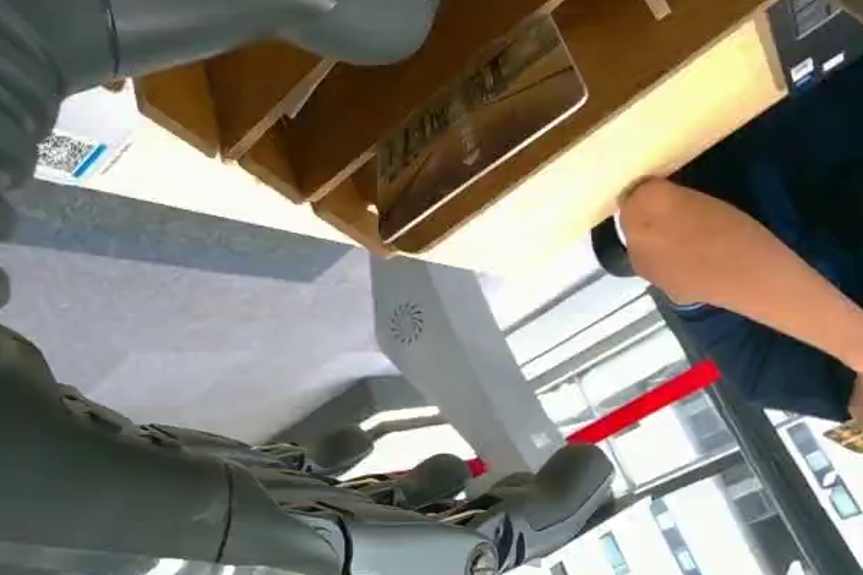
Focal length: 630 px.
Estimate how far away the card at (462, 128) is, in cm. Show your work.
Actual size: about 5.6 cm
Endpoints: (376, 192), (568, 51)
Size in pixels = sqrt((568 - 376)^2 + (192 - 51)^2) = 238 px
Depth = focal length * actual size / size in pixels = 630 * 5.6 / 238 = 14.8 cm
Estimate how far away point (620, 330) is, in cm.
345.7
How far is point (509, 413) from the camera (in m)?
1.23
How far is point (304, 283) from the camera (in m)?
2.29
